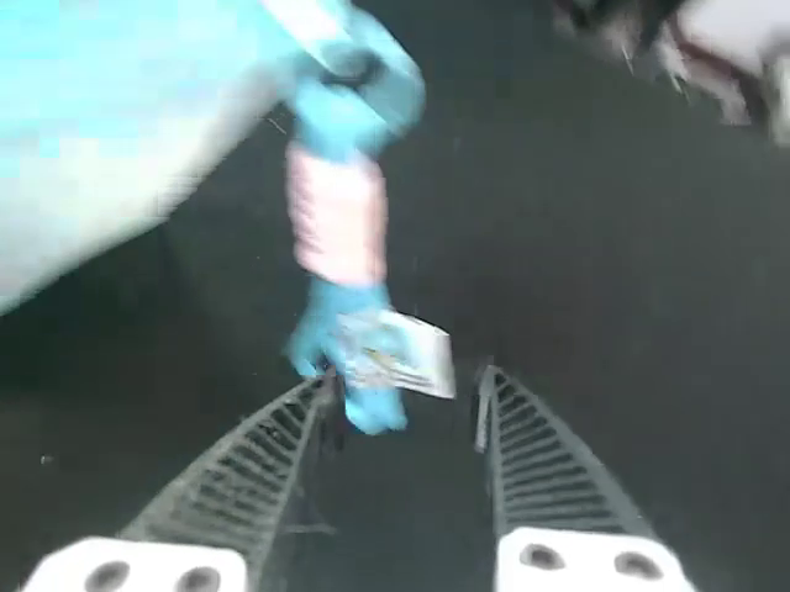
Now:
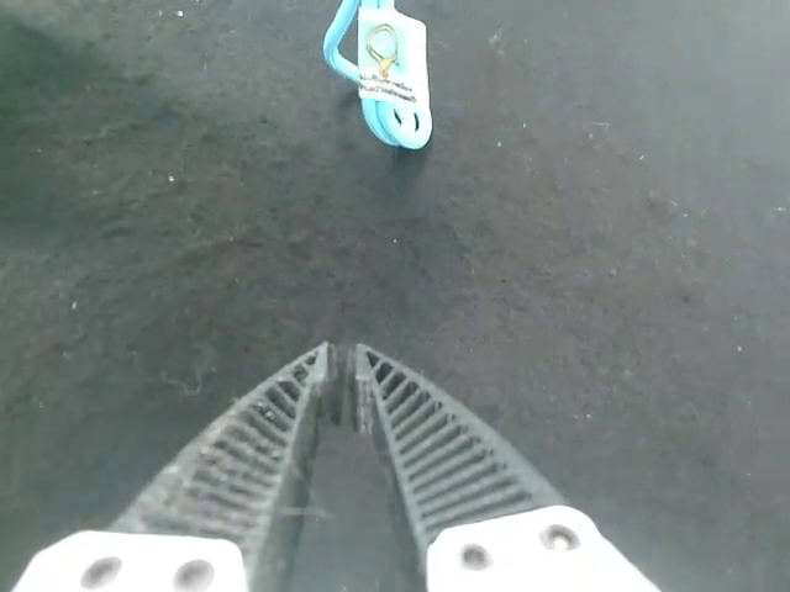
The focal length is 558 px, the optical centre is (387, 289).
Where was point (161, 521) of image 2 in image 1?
on the gripper
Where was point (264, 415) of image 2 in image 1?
on the gripper
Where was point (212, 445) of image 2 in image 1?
on the gripper
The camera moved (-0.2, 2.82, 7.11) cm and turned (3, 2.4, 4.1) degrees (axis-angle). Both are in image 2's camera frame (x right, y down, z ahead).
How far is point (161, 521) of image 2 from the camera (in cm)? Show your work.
Same point in image 1: it moves with the camera, so can't triangulate
Depth by eye ≈ 8.4 cm
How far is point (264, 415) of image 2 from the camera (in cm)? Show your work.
Same point in image 1: it moves with the camera, so can't triangulate
Depth by eye ≈ 10.5 cm
